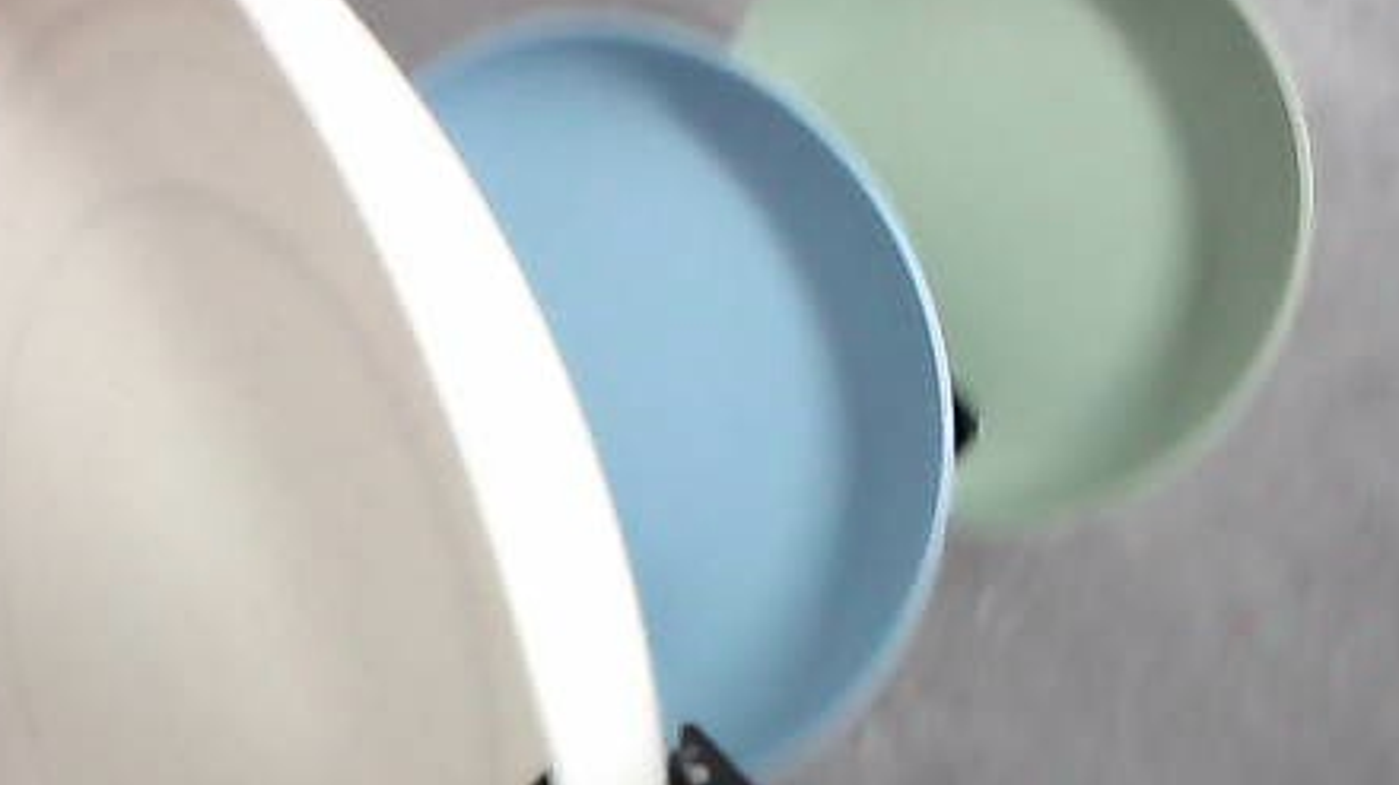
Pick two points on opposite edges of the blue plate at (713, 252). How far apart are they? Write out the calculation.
True span ≈ 17.0 cm
Edges: (608, 20), (871, 695)
Span in pixels = √((871 - 608)² + (695 - 20)²) = 724 px
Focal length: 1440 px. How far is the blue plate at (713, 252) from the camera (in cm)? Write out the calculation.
Depth = focal length × true span / span in pixels = 1440 × 17.0 / 724 = 33.8 cm
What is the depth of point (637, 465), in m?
0.379
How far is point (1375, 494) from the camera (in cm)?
57.3
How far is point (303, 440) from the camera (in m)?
0.168
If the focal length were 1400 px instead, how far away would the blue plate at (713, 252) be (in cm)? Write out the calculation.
Depth = focal length × true span / span in pixels = 1400 × 17.0 / 724 = 32.9 cm
